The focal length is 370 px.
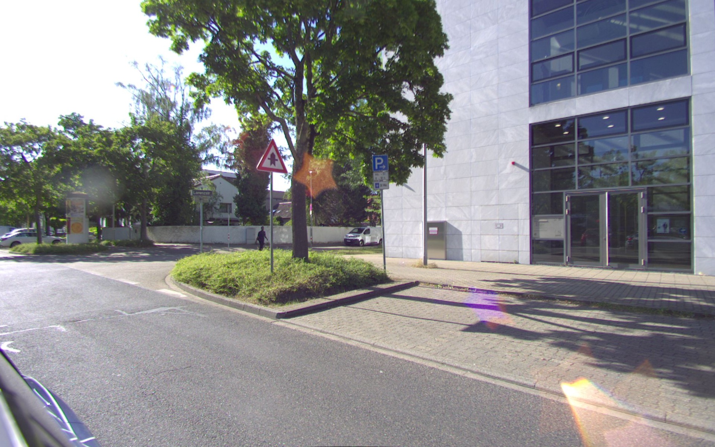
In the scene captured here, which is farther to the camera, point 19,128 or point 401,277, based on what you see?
point 19,128

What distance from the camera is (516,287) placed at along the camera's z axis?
28.4 ft

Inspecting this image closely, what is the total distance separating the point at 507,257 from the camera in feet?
47.8

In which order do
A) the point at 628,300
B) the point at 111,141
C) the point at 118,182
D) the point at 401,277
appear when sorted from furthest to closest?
the point at 111,141 > the point at 118,182 > the point at 401,277 > the point at 628,300

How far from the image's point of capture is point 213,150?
42.9 m

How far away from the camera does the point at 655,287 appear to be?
8.59 metres

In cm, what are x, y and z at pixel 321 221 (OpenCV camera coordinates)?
(-363, -11, 4415)

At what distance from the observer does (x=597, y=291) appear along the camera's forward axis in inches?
317

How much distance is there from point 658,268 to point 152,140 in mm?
28687

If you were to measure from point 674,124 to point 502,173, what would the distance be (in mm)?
5280

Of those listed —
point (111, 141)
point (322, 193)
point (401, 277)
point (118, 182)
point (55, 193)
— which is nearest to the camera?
point (401, 277)

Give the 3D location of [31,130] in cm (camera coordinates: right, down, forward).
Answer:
(-2218, -619, 2570)

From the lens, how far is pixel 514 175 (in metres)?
14.4

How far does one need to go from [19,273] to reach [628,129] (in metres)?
20.9

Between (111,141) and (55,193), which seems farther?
(55,193)

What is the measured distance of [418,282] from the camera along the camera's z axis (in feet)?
31.3

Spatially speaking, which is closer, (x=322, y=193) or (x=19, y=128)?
(x=19, y=128)

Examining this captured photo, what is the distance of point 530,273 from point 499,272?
88 centimetres

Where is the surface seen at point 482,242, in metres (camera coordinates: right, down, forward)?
(5.34, 0.82, 15.24)

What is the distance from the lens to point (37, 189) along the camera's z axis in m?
23.8

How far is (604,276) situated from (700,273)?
10.9 ft

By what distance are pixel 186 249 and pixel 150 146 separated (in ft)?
24.7

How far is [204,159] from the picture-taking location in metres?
37.8
